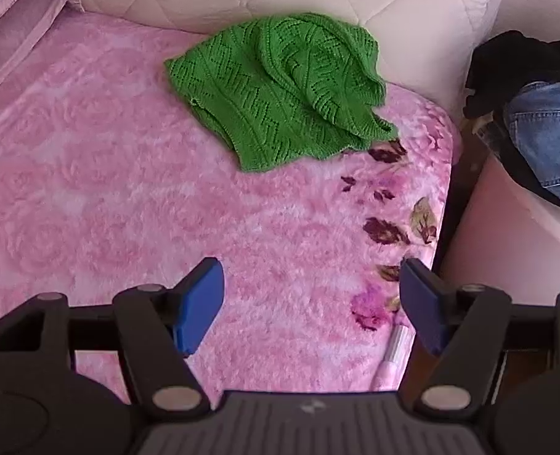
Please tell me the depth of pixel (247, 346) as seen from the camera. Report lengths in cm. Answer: The depth is 53 cm.
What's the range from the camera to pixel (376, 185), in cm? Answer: That's 70 cm.
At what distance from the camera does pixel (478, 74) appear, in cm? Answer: About 82 cm.
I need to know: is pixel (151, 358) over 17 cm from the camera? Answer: no
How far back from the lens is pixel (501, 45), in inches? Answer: Around 30 in.
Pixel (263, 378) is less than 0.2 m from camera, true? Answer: no
